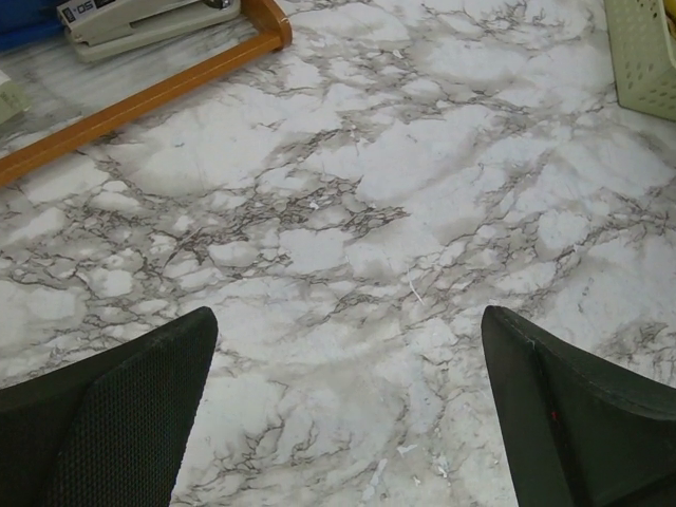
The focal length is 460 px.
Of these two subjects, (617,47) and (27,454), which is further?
(617,47)

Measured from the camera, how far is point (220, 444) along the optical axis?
13.59 inches

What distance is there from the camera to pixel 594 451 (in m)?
0.07

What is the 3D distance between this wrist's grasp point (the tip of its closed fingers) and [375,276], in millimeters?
263

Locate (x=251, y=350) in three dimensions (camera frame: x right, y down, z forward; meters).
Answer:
(-0.068, 0.077, 0.370)

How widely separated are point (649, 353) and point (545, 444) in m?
0.45

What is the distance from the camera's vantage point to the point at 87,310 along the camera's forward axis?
1.162ft

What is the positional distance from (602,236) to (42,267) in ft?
1.72

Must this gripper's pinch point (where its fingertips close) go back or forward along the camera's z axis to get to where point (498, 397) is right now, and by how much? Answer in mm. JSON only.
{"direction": "back", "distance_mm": 18}

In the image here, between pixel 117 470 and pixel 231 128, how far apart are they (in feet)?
1.21

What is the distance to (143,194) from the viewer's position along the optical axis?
389 mm

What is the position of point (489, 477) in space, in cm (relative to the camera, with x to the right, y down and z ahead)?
(12.9, 19.1, 37.7)

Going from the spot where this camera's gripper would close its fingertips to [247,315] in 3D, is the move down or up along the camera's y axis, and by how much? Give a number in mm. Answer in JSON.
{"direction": "down", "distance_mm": 30}

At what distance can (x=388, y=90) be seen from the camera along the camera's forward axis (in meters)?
0.47

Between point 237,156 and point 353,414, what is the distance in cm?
24.4

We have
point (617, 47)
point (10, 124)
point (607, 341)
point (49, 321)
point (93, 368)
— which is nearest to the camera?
point (93, 368)

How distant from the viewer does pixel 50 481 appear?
7.4 cm

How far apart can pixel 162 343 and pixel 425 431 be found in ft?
1.04

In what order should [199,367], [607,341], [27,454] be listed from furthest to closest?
[607,341]
[199,367]
[27,454]

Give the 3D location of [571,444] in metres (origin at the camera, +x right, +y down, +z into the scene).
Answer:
(0.044, 0.036, 0.083)

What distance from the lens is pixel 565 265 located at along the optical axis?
17.99 inches

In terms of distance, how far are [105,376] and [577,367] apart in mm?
93

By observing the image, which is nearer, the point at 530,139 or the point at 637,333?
the point at 637,333

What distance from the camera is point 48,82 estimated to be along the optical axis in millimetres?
383

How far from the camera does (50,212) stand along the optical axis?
37.0 cm

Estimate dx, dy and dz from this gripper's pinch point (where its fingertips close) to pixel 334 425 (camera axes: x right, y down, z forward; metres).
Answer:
(-0.006, 0.117, 0.216)
